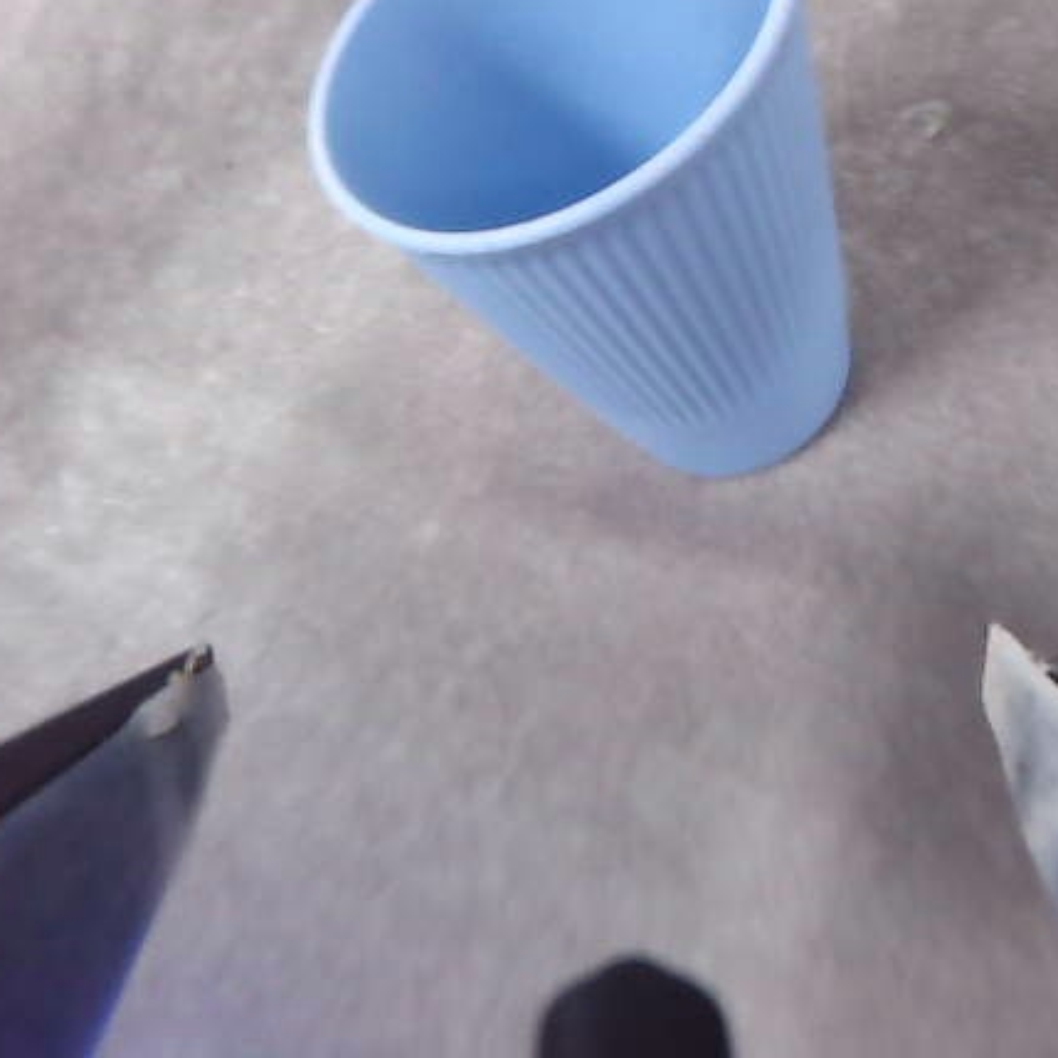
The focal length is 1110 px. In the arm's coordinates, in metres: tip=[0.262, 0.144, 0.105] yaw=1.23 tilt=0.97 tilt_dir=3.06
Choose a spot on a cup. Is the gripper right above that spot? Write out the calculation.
Cup: at (565, 107)
Going straight down, the gripper lands at: (782, 851)
Gap right in the image ≈ -0.022 m
Gap up in the image ≈ 0.136 m
Image right, in the arm's axes = (cos(yaw), sin(yaw)) = (cos(1.23), sin(1.23)) = (0.334, 0.942)
Image up, in the arm's axes = (-sin(yaw), cos(yaw)) = (-0.942, 0.334)
Move = gap right × image right + gap up × image up = -0.022 × (0.334, 0.942) + 0.136 × (-0.942, 0.334) = (-0.135, 0.025) m
Target = tip + move = (0.262, 0.144) + (-0.135, 0.025) = (0.127, 0.169) m
Distance to move = √((-0.135)² + 0.025²) = 0.137 m
Lined up (within 0.02 m)? 0.137 ≥ 0.02, so no
